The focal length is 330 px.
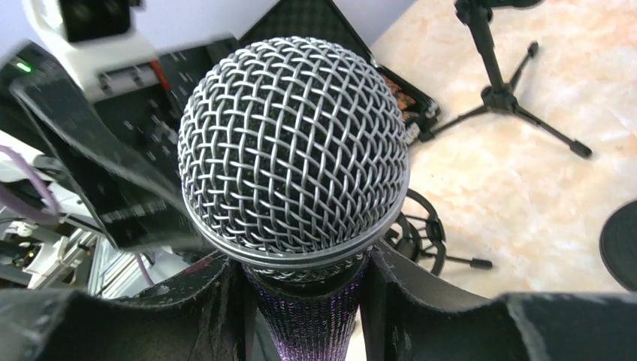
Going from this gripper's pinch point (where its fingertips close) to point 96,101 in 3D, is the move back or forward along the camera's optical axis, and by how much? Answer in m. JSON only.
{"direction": "forward", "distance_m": 0.040}

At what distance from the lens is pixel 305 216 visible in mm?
69

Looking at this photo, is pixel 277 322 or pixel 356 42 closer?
pixel 277 322

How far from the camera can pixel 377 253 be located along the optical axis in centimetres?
10.4

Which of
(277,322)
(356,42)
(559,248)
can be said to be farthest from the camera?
(356,42)

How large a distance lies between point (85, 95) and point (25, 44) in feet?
0.339

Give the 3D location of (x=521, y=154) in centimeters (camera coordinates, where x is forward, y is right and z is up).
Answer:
(41.1, 25.9, 3.6)

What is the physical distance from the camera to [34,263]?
1.167 metres

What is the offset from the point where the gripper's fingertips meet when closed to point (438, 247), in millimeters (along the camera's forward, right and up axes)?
(90, 92, -27)

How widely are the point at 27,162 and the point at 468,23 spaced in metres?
0.502

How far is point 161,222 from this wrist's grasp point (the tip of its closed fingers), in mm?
80

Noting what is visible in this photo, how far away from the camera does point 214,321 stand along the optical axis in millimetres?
73

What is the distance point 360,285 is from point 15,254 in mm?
1538

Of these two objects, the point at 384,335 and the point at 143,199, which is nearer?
the point at 384,335

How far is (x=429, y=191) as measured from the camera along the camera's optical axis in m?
0.463

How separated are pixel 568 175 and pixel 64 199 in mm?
661

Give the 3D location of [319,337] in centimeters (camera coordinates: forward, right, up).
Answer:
(11.9, 0.0, -5.7)

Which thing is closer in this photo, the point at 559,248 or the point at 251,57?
the point at 251,57

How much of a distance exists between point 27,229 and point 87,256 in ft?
0.701

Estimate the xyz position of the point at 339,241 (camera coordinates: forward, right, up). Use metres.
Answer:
(0.075, 0.005, -0.014)

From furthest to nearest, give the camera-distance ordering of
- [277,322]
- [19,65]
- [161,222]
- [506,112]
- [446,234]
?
1. [506,112]
2. [446,234]
3. [19,65]
4. [161,222]
5. [277,322]

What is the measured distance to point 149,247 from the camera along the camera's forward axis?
0.182 meters

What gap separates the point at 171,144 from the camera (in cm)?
21.5

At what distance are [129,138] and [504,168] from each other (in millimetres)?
416

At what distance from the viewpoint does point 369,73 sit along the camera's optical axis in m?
0.073

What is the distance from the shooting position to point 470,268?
0.375 m

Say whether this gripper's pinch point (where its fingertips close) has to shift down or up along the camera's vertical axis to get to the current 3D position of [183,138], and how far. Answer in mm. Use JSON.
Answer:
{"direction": "up", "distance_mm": 31}
